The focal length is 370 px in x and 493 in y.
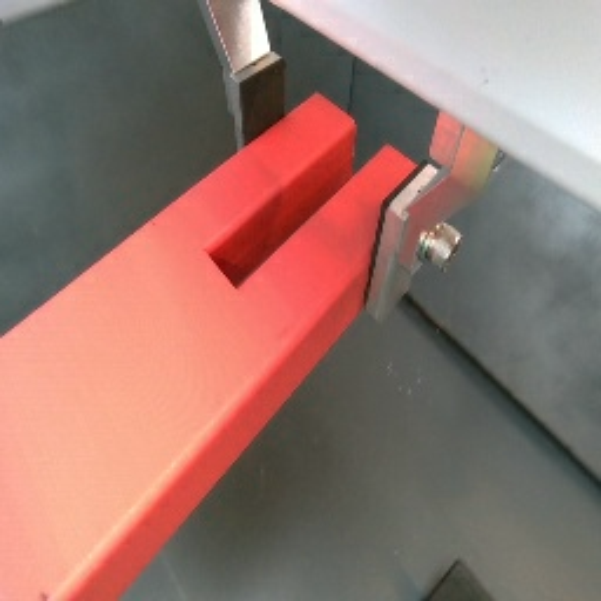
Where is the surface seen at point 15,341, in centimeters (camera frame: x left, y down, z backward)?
(8.0, 0.8, -10.5)

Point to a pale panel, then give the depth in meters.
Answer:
(494, 59), 0.059 meters

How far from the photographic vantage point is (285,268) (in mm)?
121

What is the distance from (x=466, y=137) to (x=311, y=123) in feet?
0.251

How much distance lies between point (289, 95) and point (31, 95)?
7.67 inches

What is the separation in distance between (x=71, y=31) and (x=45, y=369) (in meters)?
0.223

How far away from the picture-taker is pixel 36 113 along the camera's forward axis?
0.237 m

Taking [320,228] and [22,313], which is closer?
[320,228]

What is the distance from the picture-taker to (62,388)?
0.327 feet

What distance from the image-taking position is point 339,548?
24.7 centimetres

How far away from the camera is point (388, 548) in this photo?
0.247 m

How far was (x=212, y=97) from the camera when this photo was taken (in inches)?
11.58

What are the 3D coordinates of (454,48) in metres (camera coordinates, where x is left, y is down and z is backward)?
(-0.028, -0.033, -0.062)

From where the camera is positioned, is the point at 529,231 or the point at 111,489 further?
the point at 529,231

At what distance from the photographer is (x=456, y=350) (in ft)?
1.042

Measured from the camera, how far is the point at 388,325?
1.079 feet

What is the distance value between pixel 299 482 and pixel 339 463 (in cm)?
3.1

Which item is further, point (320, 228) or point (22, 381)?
point (320, 228)
